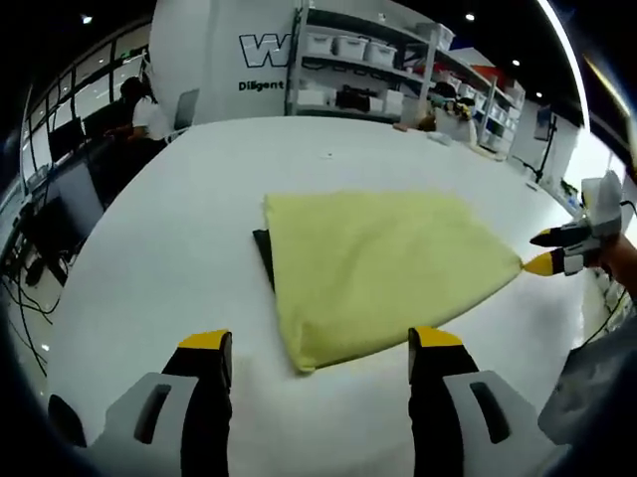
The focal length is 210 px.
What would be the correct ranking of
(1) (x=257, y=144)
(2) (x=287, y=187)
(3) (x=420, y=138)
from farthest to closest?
(3) (x=420, y=138), (1) (x=257, y=144), (2) (x=287, y=187)

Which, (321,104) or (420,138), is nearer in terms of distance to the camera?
(420,138)

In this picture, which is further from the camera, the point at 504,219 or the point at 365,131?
the point at 365,131

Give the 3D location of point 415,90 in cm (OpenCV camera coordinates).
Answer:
(135.1, -216.6, 232.4)

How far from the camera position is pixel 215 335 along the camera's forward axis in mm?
92

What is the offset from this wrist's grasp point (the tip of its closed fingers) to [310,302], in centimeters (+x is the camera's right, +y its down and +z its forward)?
(-0.9, 0.3, 4.8)

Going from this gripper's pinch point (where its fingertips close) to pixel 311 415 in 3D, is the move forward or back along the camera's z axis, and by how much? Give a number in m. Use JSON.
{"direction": "back", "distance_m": 0.020}

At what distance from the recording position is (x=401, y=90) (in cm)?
232.6

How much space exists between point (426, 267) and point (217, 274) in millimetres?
221

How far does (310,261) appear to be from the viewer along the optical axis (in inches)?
7.82

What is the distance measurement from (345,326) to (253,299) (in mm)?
82

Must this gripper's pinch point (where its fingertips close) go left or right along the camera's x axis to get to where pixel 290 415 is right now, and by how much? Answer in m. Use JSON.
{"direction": "left", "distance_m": 0.020}

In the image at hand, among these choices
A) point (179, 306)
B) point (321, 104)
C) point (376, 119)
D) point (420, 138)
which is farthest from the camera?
point (376, 119)

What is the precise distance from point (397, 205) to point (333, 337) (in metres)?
0.226

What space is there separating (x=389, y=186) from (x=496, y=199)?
0.365m

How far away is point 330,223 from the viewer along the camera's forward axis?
9.86 inches

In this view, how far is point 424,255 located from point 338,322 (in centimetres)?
13.4

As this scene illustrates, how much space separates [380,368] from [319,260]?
11.2cm

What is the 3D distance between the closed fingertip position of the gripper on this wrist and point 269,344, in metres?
0.053

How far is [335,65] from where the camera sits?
1.924m

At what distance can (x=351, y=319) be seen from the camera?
0.545 ft

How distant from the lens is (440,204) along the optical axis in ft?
1.077

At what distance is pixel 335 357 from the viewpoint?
139mm

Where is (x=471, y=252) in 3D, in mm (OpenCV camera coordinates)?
(210, 20, 247)

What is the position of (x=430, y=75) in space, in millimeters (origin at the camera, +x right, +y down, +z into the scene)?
(1267, -1937, 1694)

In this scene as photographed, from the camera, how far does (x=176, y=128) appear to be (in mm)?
1465
